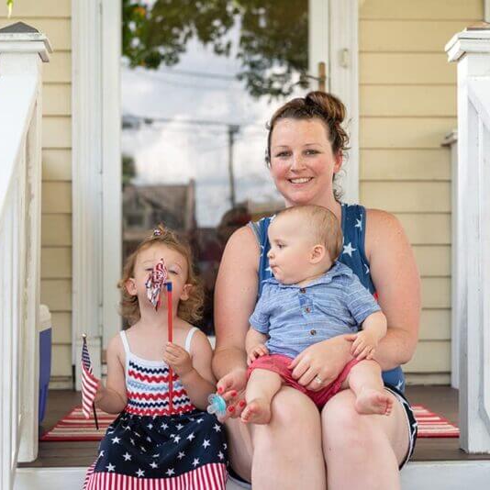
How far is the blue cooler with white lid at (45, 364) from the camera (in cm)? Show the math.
Edge pixels: (42, 304), (42, 424)
True size ≈ 37.7 cm
Size in pixels = 424 - 304 = 120 px
Focal length ≈ 870 px
Distance from the camera = focal length · true size / size in pixels = 870 · 37.7 / 120 = 273.3 cm
